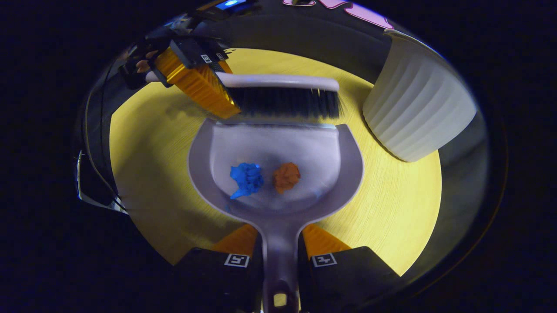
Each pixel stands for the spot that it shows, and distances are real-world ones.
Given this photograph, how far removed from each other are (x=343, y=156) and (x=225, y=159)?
15.5 cm

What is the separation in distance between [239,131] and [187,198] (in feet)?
0.43

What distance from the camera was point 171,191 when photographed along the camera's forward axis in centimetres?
15.6

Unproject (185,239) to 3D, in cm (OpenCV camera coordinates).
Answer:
(-12.7, 12.3, 12.7)

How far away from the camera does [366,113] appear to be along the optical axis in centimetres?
22.2

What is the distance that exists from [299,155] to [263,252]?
134 mm

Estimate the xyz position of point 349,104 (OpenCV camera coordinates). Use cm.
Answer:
(15.9, -14.1, 26.3)

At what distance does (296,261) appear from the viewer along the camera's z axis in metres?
0.07

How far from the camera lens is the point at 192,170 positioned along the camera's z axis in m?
0.13

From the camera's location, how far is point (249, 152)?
180mm

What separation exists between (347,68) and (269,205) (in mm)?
549

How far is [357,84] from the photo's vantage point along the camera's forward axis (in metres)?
0.33

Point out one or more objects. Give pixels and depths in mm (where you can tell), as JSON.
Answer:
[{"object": "thin dark cable", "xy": [106, 184]}, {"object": "white bin", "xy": [415, 115]}, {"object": "dustpan", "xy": [278, 143], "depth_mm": 185}]

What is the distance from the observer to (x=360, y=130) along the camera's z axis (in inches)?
8.90

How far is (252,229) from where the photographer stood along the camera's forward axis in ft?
0.37

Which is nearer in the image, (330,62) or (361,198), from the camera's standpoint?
(361,198)

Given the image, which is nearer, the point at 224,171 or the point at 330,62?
the point at 224,171

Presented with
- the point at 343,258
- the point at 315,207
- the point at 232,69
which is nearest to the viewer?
the point at 343,258
